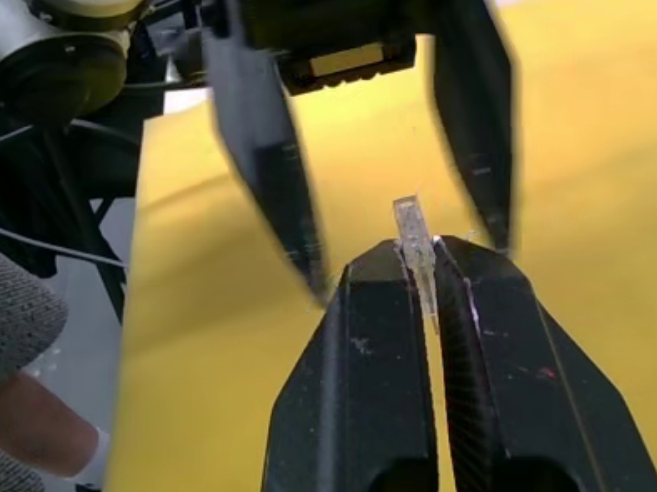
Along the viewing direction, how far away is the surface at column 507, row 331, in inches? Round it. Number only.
3

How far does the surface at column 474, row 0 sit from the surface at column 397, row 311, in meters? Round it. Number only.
0.10

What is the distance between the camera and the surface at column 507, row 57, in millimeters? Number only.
142

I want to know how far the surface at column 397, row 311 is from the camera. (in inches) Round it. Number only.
3

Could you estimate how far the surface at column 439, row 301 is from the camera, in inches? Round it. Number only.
4

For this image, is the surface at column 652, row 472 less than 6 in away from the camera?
Yes.

